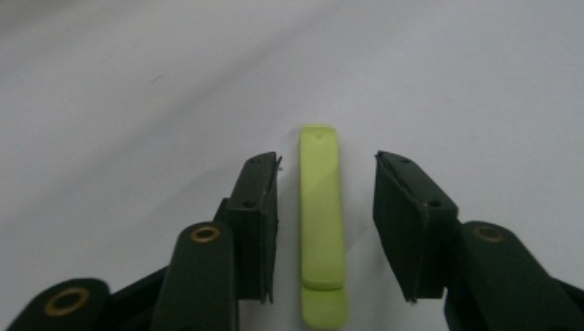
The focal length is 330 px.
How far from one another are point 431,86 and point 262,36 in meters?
0.078

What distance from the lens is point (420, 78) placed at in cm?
14.4

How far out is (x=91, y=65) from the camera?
0.139 metres

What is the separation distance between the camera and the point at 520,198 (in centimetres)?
12.3

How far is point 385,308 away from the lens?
0.105 m

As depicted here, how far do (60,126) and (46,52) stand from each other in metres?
0.039

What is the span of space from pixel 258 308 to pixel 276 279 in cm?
1.0

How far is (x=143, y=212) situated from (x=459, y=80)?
0.139m

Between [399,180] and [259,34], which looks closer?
[399,180]

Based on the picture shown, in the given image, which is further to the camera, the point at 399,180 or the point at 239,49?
the point at 239,49

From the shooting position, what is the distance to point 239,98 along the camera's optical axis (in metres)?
0.135

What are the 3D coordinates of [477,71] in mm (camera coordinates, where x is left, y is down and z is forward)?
(-83, -42, 148)

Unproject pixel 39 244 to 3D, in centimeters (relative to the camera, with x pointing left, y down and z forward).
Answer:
(8.2, 2.6, 10.8)

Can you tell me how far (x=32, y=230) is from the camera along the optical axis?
0.359 ft

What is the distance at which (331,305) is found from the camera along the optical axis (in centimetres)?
9.5

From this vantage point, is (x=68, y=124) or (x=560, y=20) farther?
(x=560, y=20)

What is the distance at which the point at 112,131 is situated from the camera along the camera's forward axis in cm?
12.6

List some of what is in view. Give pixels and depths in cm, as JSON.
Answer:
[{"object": "little green stick", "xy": [321, 224], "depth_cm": 10.4}]
